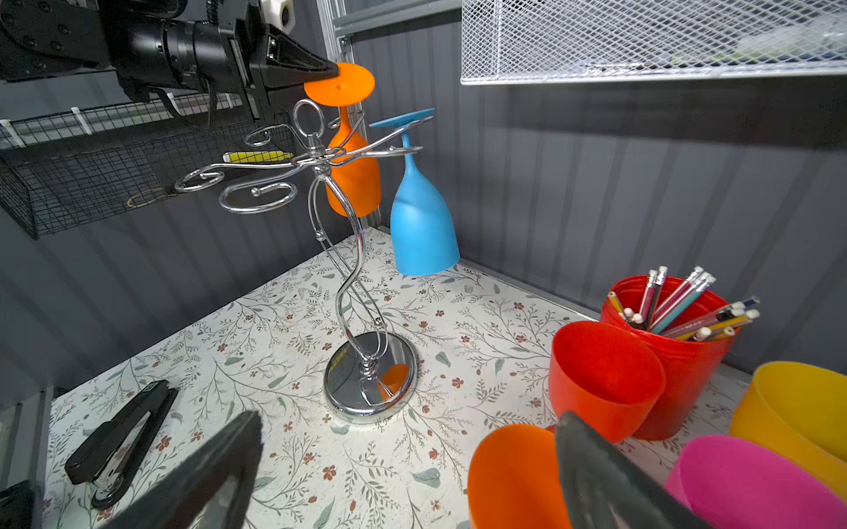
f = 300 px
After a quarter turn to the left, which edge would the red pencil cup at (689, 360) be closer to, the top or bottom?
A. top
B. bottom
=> A. top
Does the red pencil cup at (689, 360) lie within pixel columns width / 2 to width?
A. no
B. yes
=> B. yes
